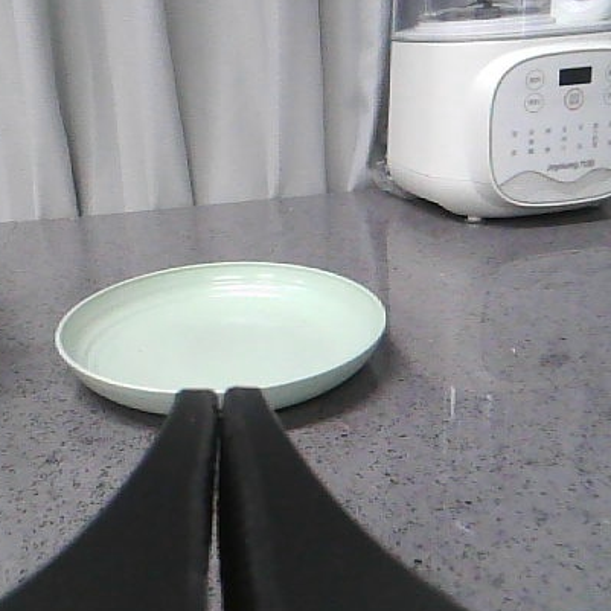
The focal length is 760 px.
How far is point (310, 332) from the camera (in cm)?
48.3
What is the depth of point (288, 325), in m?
0.50
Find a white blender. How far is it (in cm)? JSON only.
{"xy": [517, 118], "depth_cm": 65.3}
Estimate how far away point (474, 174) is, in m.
0.68
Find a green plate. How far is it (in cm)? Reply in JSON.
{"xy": [287, 331], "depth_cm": 49.1}
